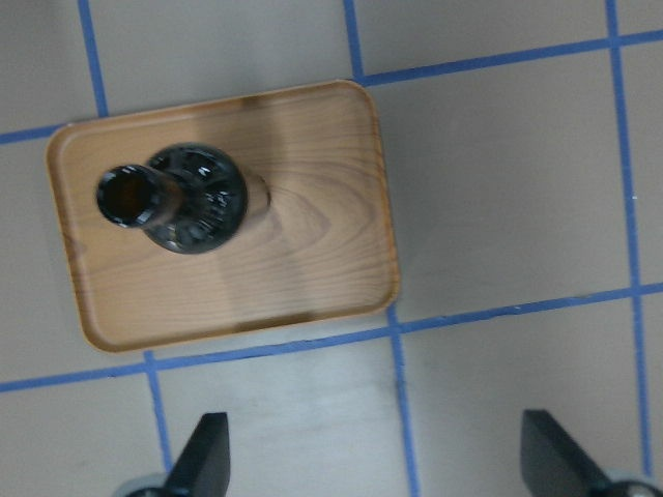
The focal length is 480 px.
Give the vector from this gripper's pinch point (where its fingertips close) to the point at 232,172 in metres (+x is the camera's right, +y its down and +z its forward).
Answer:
(-0.077, -0.106, 0.142)

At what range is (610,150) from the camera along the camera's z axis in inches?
18.13

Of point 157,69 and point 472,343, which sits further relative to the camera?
point 472,343

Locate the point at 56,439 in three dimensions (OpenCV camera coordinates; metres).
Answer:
(-0.283, 0.195, 0.483)

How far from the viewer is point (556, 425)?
135mm

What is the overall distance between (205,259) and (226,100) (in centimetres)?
15.1

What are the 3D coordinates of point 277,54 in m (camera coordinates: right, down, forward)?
(-0.055, -0.181, 0.447)

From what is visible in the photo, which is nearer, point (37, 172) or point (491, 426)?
point (37, 172)

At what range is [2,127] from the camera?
45.0 cm

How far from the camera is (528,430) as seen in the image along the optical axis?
0.141 meters

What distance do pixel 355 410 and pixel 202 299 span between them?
18.9 centimetres

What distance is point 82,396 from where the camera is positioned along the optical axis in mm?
479

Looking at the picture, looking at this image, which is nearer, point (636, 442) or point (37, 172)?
point (37, 172)

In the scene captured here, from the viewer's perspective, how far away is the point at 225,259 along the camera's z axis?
18.24 inches

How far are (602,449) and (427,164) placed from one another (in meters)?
0.346

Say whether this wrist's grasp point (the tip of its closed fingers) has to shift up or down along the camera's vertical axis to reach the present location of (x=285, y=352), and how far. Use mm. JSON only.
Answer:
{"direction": "down", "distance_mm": 46}

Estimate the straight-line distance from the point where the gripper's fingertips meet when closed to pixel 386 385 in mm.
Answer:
332

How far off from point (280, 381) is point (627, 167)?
39.9cm

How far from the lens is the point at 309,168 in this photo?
1.494 feet

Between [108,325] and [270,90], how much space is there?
0.278 m

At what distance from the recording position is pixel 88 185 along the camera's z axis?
45.5 centimetres

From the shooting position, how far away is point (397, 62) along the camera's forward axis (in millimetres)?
450

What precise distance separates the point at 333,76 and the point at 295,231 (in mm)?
150

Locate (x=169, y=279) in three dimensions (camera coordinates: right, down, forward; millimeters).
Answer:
(-162, 31, 465)

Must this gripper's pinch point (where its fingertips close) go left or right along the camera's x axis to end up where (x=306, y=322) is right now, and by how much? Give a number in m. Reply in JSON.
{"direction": "left", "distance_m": 0.041}
